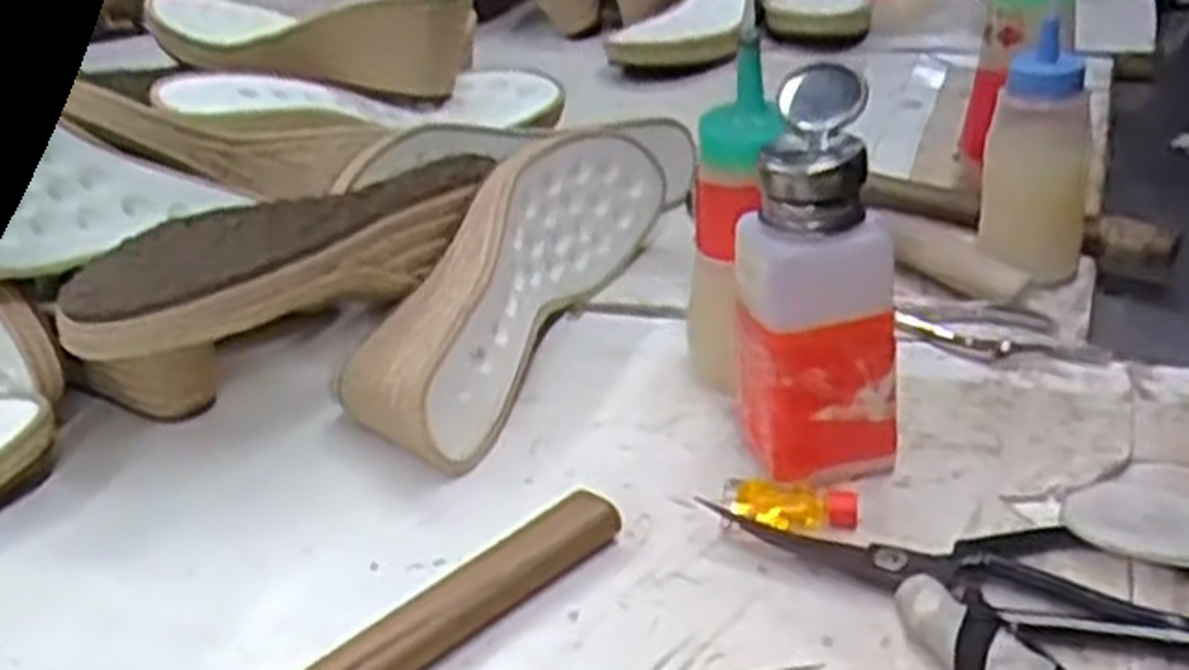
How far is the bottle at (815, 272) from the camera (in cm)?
49.5
